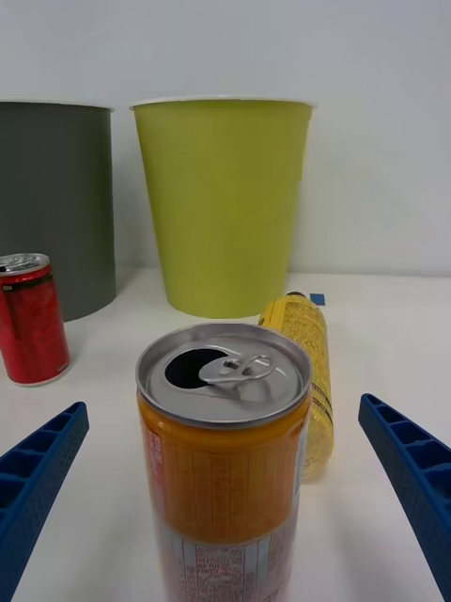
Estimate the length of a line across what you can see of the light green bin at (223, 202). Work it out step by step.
Real size ≈ 16.6 cm
Opposite edges: (150, 208), (296, 208)
Apparent size = 296 - 150 = 146 px
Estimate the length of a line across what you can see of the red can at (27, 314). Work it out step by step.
Real size ≈ 11.1 cm
Opposite edges: (16, 254), (40, 383)
Apparent size = sqrt((40 - 16)^2 + (383 - 254)^2) = 131 px
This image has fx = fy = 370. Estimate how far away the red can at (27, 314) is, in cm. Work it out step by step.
Distance = focal length * real size / apparent size = 370 * 11.1 / 131 = 31.4 cm
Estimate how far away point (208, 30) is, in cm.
45.5
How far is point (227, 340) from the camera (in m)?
0.128
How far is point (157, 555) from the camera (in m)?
0.189
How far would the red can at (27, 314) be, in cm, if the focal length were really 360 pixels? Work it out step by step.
Distance = focal length * real size / apparent size = 360 * 11.1 / 131 = 30.5 cm
